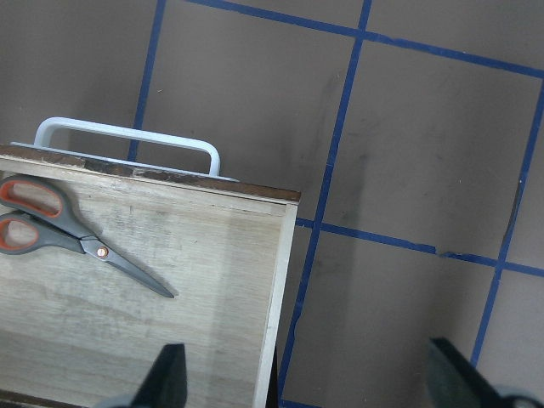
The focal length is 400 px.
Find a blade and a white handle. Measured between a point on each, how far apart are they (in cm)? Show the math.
Blade: pixel (91, 246), depth ~ 37.6 cm
White handle: pixel (49, 125), depth ~ 34.9 cm
Difference across the image ~ 11.3 cm
Depth difference = 37.6 - 34.9 = 2.7 cm
Total distance = sqrt(difference across the image**2 + depth difference**2) = sqrt(11.3**2 + 2.7**2) = 11.6 cm
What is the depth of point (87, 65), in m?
0.48
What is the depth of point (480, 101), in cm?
47.9
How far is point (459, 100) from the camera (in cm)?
47.9
